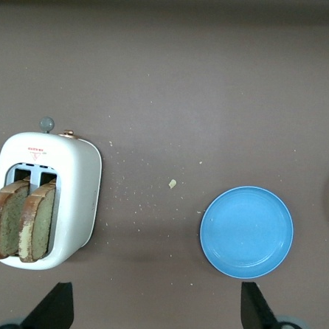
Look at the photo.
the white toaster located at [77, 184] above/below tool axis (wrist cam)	Up by 28mm.
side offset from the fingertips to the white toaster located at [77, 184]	Left by 150mm.
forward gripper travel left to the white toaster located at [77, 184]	304mm.
